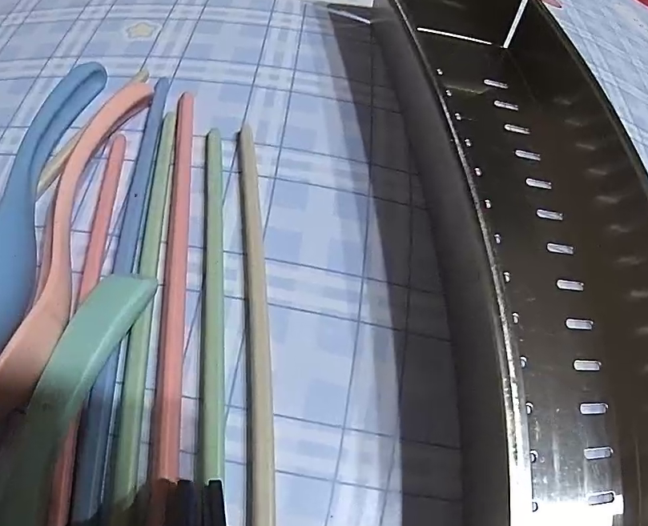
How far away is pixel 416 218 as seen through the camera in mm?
184

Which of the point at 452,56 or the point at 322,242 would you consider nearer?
the point at 322,242

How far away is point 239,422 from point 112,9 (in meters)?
0.23

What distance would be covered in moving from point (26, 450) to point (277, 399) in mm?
74

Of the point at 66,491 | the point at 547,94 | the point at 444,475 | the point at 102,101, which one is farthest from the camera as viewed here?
the point at 547,94

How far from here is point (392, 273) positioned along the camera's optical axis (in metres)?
0.17

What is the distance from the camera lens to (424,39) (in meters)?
0.24

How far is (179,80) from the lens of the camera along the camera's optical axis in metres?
0.20

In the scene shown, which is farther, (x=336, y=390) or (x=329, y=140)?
(x=329, y=140)

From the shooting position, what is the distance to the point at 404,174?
19.4 cm

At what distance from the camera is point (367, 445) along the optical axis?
0.14 metres

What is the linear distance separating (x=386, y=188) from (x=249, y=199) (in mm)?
53

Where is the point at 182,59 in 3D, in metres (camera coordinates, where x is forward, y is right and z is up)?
(0.210, -0.059, 0.097)

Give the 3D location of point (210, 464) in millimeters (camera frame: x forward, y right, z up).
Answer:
(127, -31, -56)

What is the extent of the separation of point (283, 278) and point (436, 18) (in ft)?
0.59

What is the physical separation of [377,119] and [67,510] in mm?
187

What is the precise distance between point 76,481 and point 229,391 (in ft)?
0.17

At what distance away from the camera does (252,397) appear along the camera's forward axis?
0.455 feet

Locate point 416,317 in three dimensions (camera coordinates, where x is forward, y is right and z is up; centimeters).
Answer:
(16.3, 3.1, -1.7)

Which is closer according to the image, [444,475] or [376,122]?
[444,475]

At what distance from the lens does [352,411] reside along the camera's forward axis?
0.14 m

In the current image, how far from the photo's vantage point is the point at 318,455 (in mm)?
136

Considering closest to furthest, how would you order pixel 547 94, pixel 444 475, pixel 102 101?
pixel 444 475 < pixel 102 101 < pixel 547 94
